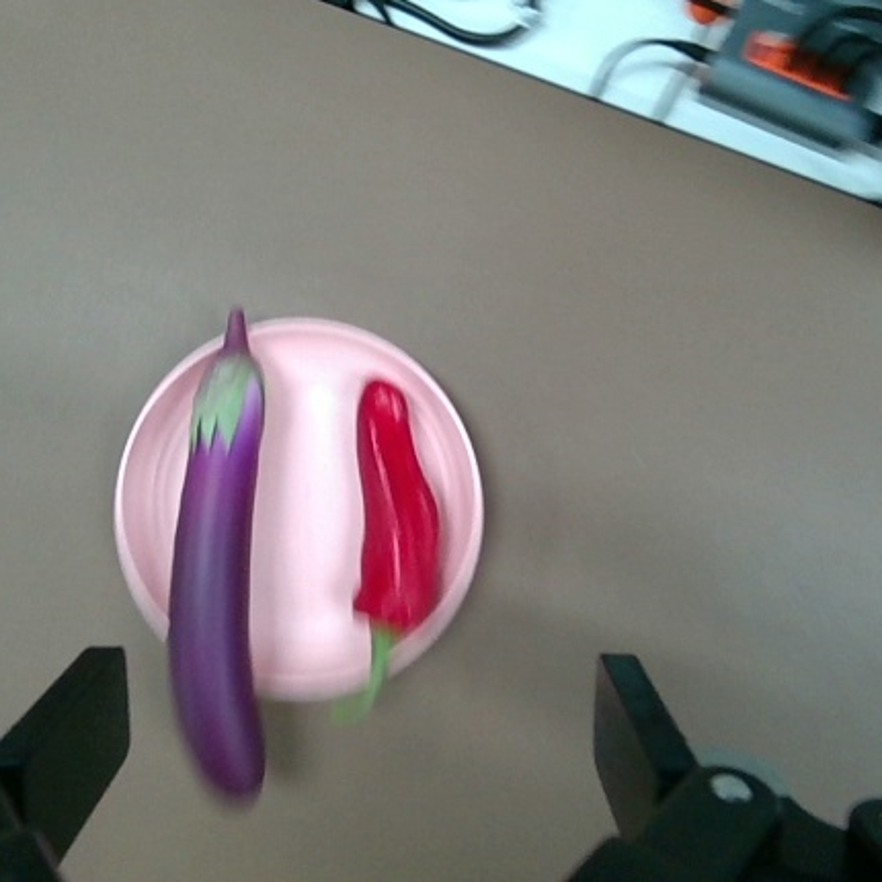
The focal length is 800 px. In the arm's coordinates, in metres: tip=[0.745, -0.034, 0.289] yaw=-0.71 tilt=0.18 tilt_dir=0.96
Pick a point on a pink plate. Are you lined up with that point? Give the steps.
Pink plate: at (298, 636)
Where the gripper would land: (403, 562)
Offset right in the picture ≈ -0.059 m
Offset up in the picture ≈ -0.043 m
Picture right, in the arm's axes = (cos(yaw), sin(yaw)) = (cos(-0.71), sin(-0.71)) = (0.758, -0.652)
Picture up, in the arm's axes = (-sin(yaw), cos(yaw)) = (0.652, 0.758)
Move = offset right × picture right + offset up × picture up = -0.059 × (0.758, -0.652) + (-0.043) × (0.652, 0.758) = (-0.073, 0.006) m
Target = tip + move = (0.745, -0.034) + (-0.073, 0.006) = (0.672, -0.028) m
Length of the move = √((-0.073)² + 0.006²) = 0.073 m
Lined up (within 0.02 m)? 0.073 ≥ 0.02, so no
